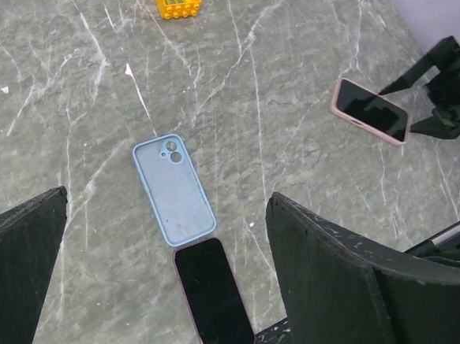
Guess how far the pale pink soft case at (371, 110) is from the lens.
~60.2cm.
